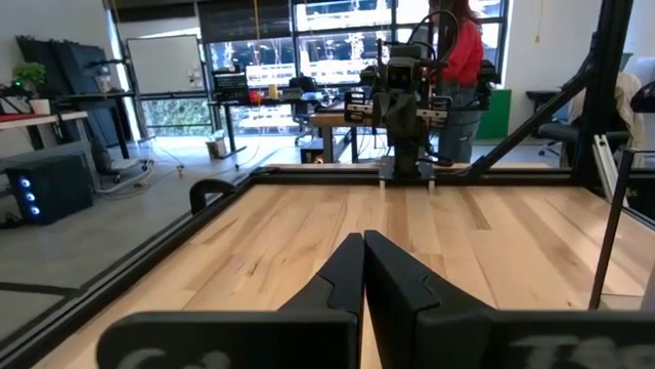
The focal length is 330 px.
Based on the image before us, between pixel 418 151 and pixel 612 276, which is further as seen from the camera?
pixel 418 151

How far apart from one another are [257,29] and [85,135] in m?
2.22

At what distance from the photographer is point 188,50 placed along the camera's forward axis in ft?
13.73

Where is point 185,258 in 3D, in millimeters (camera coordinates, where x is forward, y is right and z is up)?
(486, -213, -105)

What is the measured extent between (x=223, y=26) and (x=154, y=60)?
41.78 inches

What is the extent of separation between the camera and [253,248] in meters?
0.50

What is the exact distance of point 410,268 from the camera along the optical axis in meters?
0.08

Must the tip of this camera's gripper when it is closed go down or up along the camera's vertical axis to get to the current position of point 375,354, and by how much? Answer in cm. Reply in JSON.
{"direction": "down", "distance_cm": 13.5}

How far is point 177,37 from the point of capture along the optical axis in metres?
4.15

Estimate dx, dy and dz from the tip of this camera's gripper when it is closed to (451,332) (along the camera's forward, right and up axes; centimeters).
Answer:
(-6.3, 0.7, -0.1)

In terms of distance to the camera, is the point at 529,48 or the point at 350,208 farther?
the point at 529,48

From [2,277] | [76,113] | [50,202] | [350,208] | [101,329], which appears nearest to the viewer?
[101,329]

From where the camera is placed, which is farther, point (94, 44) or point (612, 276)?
point (94, 44)

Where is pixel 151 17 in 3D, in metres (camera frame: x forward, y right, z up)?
(4.299, -2.343, 2.221)

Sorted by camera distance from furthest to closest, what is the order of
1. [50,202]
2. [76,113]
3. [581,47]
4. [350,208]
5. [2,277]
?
[581,47], [76,113], [50,202], [2,277], [350,208]

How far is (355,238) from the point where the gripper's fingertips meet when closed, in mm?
10

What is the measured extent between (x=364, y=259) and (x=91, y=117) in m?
4.54

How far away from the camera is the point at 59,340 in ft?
1.09

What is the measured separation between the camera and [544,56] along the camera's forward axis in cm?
397.1

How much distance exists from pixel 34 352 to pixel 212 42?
4.47 meters

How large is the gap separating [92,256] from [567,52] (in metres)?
5.15

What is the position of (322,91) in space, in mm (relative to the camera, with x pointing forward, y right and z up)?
(3911, -93, 1130)

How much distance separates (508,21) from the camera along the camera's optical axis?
3.94m

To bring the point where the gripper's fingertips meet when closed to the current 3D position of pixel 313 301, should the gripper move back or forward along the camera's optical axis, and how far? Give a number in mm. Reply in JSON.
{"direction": "back", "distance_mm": 48}

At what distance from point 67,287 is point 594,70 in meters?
2.42

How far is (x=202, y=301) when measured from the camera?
38.9 cm

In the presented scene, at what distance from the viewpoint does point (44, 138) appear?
3254mm
